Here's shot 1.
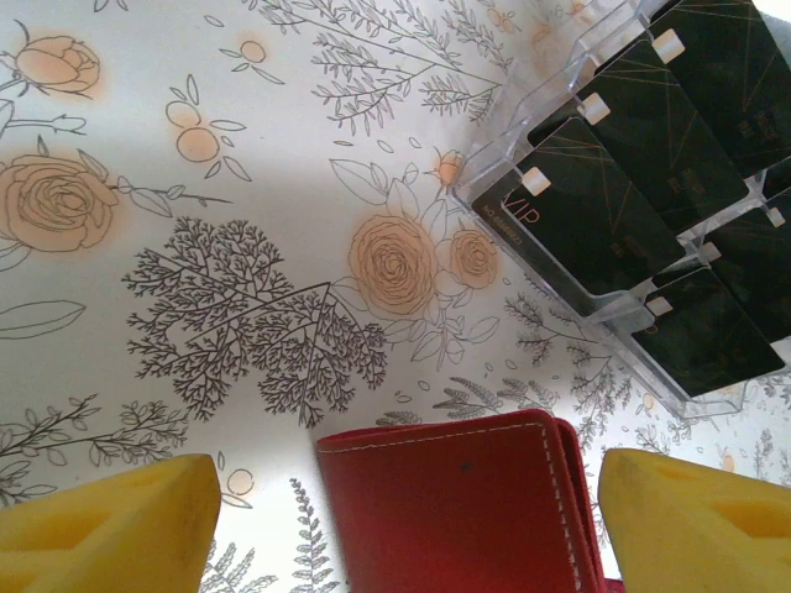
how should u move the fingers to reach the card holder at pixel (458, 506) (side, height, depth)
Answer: 0.013 meters to the right, 0.028 meters down, 0.016 meters forward
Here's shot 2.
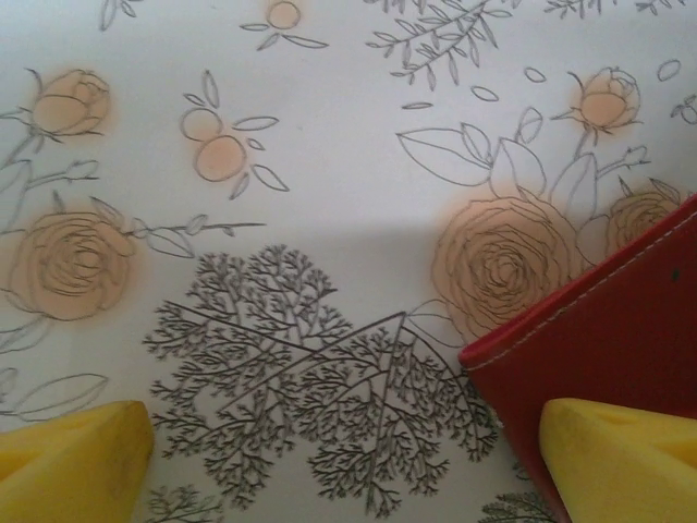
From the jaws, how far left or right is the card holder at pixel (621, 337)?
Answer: 0.061 meters to the right
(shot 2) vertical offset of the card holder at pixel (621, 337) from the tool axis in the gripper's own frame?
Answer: 0.013 meters up
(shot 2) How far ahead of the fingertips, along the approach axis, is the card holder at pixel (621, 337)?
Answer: 0.012 meters
